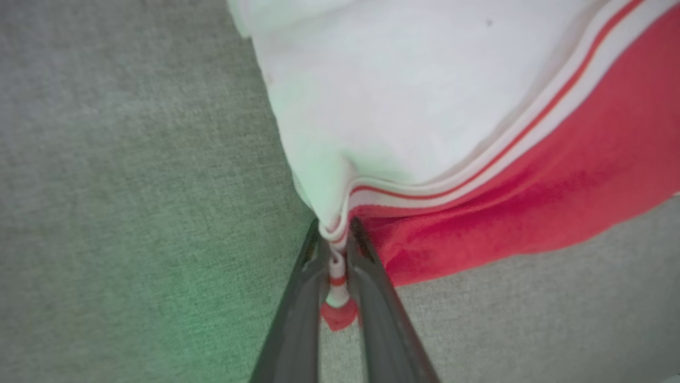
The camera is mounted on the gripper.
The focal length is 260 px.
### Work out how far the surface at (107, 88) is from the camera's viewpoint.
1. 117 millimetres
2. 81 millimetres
2

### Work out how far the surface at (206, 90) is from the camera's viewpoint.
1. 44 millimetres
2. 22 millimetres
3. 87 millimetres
3

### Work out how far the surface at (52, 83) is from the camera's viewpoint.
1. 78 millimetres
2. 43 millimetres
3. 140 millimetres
1

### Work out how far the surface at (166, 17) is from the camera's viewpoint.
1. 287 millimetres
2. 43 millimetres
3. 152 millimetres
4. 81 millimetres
4

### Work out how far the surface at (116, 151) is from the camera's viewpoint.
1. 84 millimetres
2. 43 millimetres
1

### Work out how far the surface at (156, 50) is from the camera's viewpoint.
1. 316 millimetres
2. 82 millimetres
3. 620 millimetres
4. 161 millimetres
2

